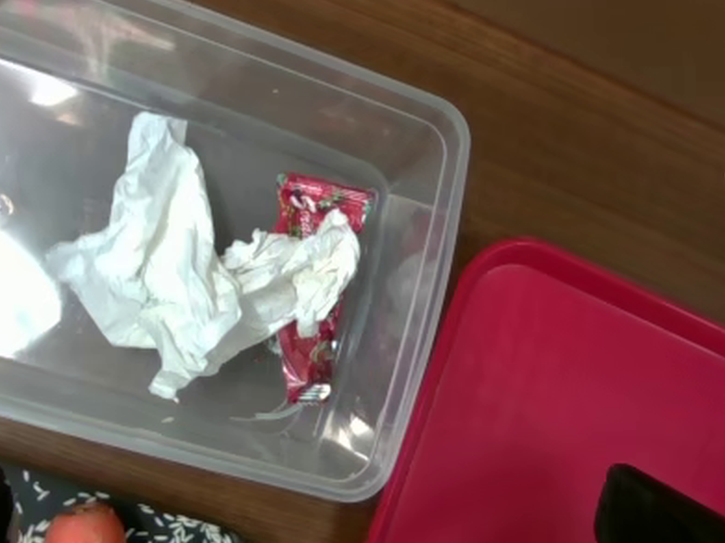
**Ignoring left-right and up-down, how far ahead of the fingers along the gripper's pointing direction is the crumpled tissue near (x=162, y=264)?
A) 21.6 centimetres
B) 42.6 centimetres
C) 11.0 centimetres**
A

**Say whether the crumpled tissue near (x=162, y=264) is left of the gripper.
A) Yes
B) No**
A

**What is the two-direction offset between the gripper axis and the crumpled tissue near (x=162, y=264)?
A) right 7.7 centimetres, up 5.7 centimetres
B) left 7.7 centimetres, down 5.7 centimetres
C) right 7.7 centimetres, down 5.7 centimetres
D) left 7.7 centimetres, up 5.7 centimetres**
B

